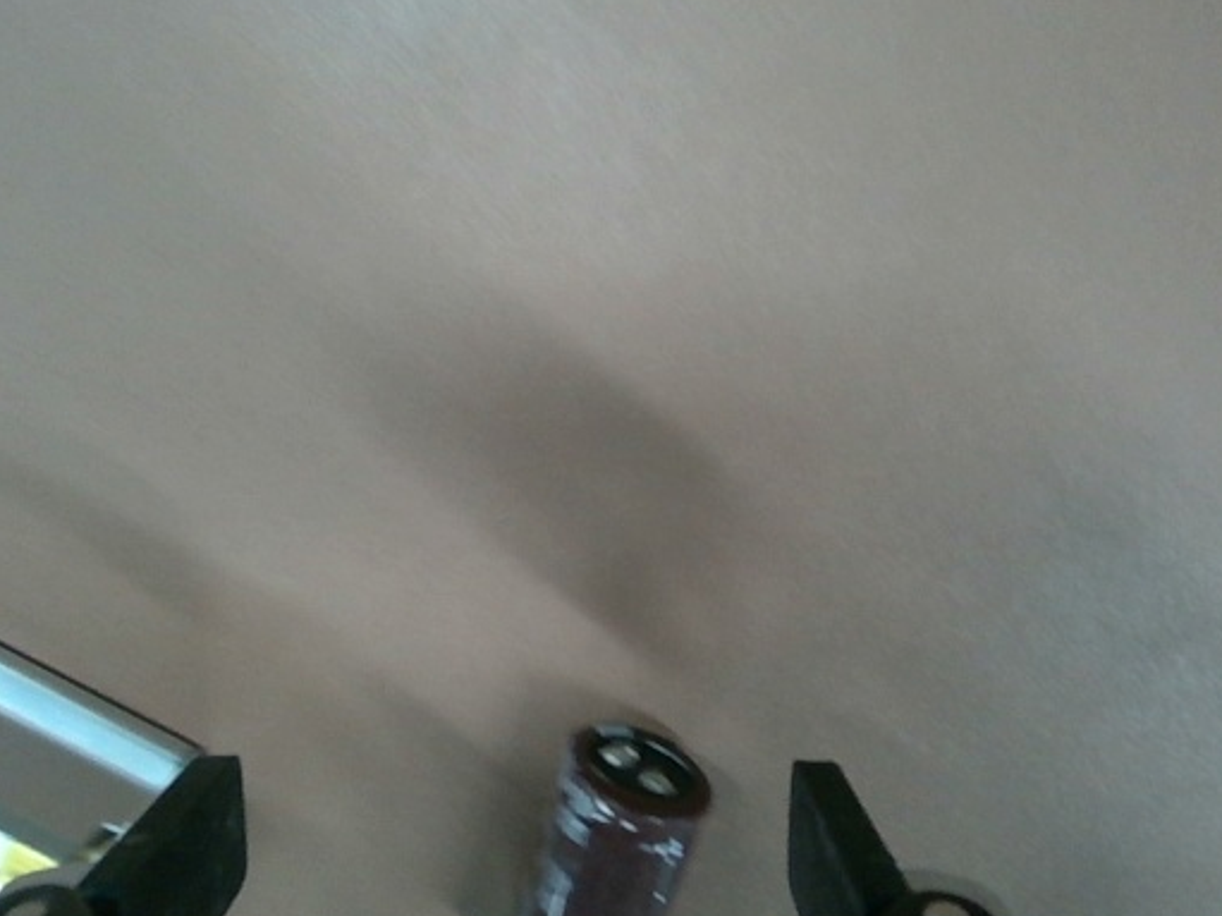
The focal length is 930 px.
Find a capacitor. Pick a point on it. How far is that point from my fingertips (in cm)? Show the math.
Where the fingertips would meet: pixel (516, 810), depth ≈ 16.4 cm
Capacitor: pixel (601, 871), depth ≈ 17.2 cm
Forward = object depth - fingertip depth = 17.2 - 16.4 = 0.8 cm
Right of the fingertips ≈ 1.5 cm
Down from the fingertips ≈ 1.5 cm
Straight-line distance = √(forward² + right² + down²) = √(0.8² + 1.5² + 1.5²) = 2.3 cm
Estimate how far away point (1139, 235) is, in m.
0.163
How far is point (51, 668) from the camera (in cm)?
20.7
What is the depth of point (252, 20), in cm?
17.4
